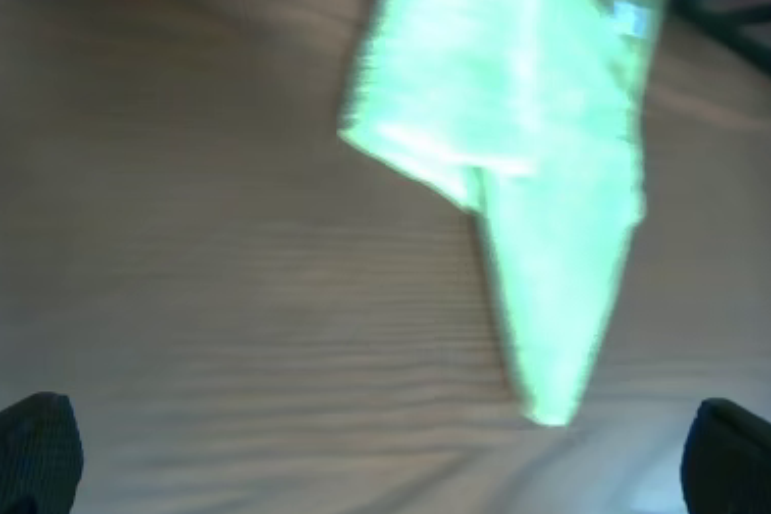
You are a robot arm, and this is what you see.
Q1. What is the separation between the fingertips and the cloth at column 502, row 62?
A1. 26 cm.

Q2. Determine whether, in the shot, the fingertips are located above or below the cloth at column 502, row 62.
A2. Below.

